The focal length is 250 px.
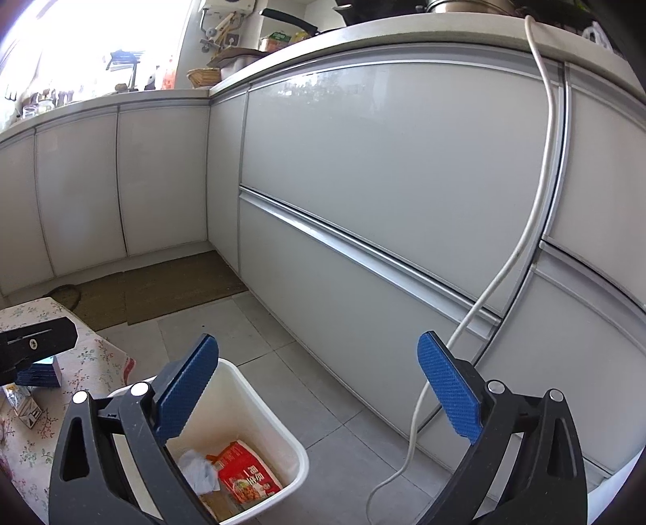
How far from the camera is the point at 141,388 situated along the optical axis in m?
0.06

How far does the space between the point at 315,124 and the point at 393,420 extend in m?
0.60

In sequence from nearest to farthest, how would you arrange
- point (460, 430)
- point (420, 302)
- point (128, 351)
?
point (460, 430) → point (420, 302) → point (128, 351)

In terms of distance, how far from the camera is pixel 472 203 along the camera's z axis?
9.65 inches

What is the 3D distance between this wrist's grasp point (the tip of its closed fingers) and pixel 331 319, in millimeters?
380

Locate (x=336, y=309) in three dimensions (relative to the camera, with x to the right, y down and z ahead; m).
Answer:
(0.036, 0.082, 0.481)

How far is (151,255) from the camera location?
3.095 ft

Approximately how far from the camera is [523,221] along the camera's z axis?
20.0cm

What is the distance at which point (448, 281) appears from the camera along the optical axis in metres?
0.29

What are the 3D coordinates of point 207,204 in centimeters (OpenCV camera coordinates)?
(-49.2, -27.8, 100.7)

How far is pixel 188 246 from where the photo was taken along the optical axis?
1.05 m

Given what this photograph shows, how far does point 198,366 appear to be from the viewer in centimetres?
8.5

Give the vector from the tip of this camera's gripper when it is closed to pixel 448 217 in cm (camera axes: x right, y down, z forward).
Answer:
(16.0, -9.8, 14.5)

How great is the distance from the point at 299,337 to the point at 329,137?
469 millimetres

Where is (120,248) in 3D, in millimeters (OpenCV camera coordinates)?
(-845, -83, 820)

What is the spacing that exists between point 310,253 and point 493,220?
13.82 inches

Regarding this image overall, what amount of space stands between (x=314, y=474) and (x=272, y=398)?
0.727 feet

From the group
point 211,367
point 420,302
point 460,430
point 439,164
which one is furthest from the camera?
point 420,302

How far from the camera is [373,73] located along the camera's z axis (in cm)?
28.9

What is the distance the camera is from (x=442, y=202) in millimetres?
276

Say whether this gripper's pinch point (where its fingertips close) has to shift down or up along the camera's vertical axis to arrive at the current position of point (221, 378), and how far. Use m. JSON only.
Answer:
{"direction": "down", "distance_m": 0.129}

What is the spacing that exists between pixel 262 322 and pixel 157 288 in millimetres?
467

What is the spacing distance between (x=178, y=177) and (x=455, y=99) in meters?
1.01

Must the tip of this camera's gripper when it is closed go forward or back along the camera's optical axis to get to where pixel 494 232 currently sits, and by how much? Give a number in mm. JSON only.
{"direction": "forward", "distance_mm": 102}

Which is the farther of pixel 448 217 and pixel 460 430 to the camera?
pixel 448 217

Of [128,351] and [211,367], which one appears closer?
[211,367]

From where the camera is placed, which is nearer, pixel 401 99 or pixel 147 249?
pixel 401 99
